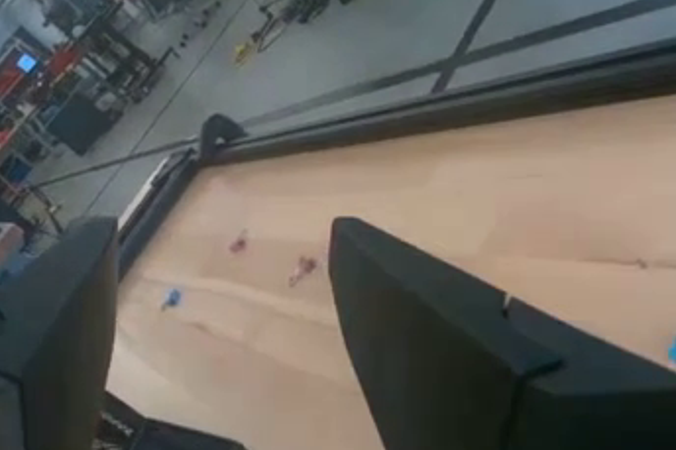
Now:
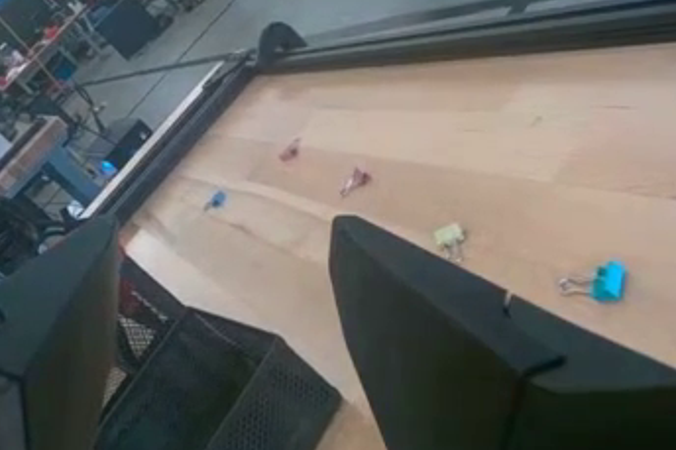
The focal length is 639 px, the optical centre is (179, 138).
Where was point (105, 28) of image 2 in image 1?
[55, 126]
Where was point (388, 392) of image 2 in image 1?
on the gripper
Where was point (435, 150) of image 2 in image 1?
hidden
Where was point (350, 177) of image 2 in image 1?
[297, 265]
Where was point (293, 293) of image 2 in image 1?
[253, 390]
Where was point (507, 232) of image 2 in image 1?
hidden
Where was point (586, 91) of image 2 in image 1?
[497, 163]
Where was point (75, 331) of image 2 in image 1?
on the gripper
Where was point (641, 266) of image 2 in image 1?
hidden
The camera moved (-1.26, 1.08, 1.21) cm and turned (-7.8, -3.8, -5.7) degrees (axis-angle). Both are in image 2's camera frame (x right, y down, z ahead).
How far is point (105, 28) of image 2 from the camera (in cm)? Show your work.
Match in image 1: (55, 126)
Lens distortion: small
With the camera's turn undone = (55, 126) rotated by (7.8, 3.8, 5.7) degrees = (103, 29)
Disparity in x = 103 - 105 = -2 px, too small to triangulate
Estimated depth: about 472.7 cm
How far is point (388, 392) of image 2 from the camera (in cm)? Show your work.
Match in image 1: it moves with the camera, so can't triangulate
Estimated depth: about 8.5 cm
